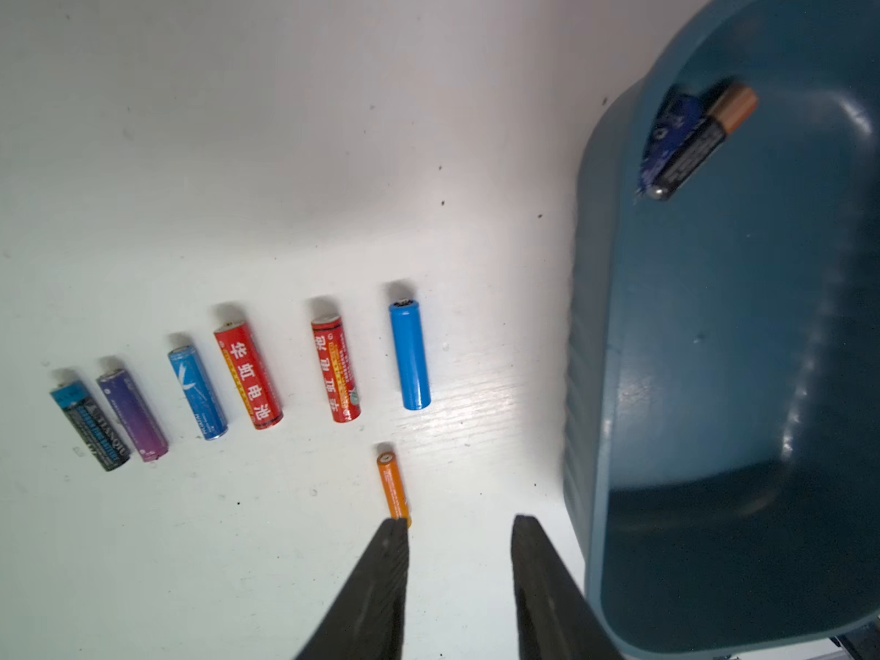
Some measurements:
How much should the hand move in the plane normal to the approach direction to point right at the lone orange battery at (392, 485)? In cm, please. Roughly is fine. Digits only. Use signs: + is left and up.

4, -7

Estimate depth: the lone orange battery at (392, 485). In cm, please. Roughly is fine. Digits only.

19

